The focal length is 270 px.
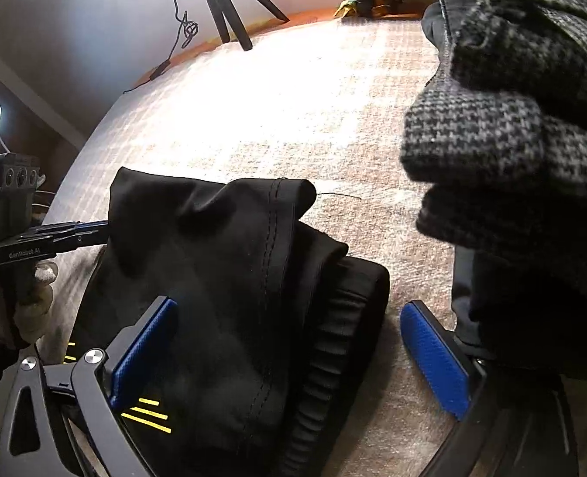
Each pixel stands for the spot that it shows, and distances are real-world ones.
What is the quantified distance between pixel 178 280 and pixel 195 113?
24.3cm

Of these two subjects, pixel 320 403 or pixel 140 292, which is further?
pixel 140 292

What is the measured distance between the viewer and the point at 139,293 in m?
0.164

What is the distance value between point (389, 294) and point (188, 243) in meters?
0.115

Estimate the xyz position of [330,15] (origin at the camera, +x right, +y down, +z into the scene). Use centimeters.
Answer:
(5.6, -32.0, 28.7)

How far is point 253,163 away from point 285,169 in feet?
0.105

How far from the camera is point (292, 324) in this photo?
0.109m

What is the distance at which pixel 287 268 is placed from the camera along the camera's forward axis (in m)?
0.110

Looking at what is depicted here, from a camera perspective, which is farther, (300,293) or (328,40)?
(328,40)

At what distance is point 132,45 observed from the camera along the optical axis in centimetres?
44.0

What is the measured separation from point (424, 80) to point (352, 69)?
0.240 ft

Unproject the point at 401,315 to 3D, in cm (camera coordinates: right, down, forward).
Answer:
(4.7, 3.4, 10.8)

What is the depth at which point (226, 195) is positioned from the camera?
0.447ft

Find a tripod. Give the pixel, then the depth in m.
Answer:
(224, 5), 0.258 m

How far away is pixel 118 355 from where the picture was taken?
2.59 inches

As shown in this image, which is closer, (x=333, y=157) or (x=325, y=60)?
(x=333, y=157)

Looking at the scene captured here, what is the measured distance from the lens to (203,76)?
0.361 metres

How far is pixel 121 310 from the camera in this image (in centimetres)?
17.0
